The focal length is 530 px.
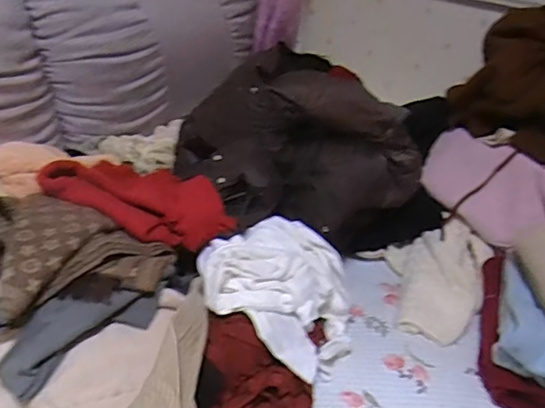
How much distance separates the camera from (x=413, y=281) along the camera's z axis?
1069 mm

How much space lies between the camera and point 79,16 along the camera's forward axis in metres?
1.331

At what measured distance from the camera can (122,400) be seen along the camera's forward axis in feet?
2.141

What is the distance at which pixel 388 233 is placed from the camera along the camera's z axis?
112.6cm

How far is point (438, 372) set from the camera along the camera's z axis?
908mm

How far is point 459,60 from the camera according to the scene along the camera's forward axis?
165.9cm

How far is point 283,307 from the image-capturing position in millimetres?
841

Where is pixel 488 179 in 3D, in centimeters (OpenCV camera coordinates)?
(47.6, -5.4, 116.5)

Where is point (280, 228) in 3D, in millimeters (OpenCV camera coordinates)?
(16, 45, 968)

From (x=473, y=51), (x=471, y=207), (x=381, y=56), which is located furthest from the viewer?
(x=381, y=56)

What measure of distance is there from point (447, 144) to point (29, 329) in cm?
95.7

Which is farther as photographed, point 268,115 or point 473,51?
point 473,51

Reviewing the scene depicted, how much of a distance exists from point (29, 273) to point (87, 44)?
0.822 meters

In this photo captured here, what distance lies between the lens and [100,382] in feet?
2.219

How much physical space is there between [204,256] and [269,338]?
0.209 meters

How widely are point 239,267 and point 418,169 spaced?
1.564ft

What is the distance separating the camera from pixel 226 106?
100.2 centimetres

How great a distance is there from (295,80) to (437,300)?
21.12 inches

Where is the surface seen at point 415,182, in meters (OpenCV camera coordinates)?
(0.300, -0.044, 1.111)

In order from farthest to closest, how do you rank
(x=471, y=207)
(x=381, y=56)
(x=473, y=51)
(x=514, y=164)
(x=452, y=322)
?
1. (x=381, y=56)
2. (x=473, y=51)
3. (x=471, y=207)
4. (x=514, y=164)
5. (x=452, y=322)

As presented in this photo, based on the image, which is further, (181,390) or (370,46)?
(370,46)

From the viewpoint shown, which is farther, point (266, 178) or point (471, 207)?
point (471, 207)

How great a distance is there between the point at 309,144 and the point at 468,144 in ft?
1.319
